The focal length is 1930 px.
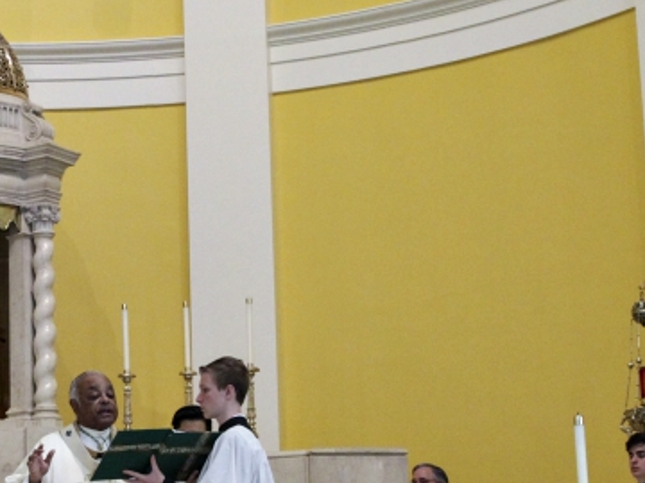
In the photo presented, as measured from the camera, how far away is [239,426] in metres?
6.81

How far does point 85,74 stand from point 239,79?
1148 mm

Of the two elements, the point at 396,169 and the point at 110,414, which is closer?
the point at 110,414

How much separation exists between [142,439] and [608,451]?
5.79 m

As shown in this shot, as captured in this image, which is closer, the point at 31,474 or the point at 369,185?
the point at 31,474

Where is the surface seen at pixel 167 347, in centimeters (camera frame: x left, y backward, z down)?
(107, -1330, 74)

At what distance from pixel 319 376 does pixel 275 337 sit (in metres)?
0.41

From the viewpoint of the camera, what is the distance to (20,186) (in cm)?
1179

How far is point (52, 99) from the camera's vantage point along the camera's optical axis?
1367 cm

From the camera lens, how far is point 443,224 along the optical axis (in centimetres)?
1287

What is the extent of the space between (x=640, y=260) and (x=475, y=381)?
1340 mm

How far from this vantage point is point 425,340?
12.8 m

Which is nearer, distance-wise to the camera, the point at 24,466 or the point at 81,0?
the point at 24,466

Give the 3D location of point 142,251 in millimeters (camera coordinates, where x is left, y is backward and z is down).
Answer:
(1247, -13367, 67)

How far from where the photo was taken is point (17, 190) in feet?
38.6

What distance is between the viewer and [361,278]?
42.8ft

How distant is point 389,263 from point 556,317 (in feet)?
4.09

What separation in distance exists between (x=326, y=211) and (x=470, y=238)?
1.06m

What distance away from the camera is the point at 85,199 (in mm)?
13484

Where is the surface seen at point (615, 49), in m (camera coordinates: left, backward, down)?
(-1.82, -12.35, -1.20)

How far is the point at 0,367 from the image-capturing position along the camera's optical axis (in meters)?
12.0
